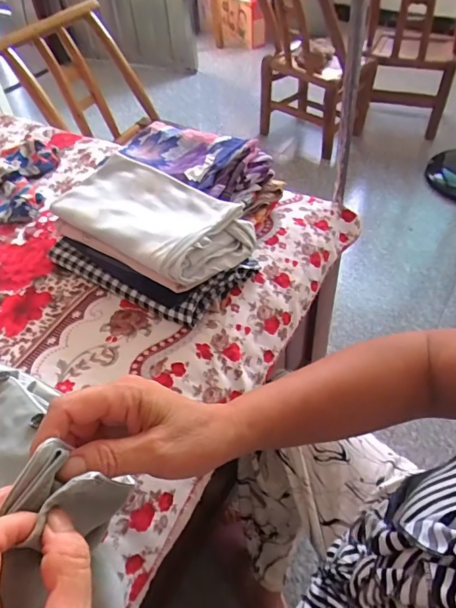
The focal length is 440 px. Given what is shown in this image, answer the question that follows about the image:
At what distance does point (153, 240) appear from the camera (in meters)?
0.55

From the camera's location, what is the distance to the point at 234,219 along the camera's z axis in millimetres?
570

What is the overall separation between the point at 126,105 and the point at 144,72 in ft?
1.11

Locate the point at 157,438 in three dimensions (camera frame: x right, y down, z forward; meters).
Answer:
(-0.040, 0.076, 0.249)

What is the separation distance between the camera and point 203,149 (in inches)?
27.76

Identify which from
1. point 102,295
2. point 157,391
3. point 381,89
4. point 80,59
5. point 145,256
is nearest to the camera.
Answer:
point 157,391

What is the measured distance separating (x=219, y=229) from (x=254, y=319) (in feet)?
0.43

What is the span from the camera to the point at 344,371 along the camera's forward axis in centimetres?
33.6

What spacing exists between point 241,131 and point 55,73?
1.07 metres

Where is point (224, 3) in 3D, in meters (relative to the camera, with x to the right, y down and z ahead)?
(-0.015, -1.525, 2.224)

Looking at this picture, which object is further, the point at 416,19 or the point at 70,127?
the point at 416,19

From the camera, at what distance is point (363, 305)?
3.939 ft

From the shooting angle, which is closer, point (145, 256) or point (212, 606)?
point (145, 256)

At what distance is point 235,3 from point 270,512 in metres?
2.34

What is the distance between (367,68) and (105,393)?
157.5cm

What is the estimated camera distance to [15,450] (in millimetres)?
437

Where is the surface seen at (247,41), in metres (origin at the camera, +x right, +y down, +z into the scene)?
(0.104, -1.367, 2.286)

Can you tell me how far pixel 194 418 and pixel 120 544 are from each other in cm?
24.7

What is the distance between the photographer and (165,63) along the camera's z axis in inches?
82.54

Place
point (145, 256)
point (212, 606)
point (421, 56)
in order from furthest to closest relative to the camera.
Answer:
point (421, 56), point (212, 606), point (145, 256)

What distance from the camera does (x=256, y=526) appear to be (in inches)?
27.92

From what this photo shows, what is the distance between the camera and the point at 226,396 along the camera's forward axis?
0.54 meters

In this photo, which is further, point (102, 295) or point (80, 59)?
point (80, 59)
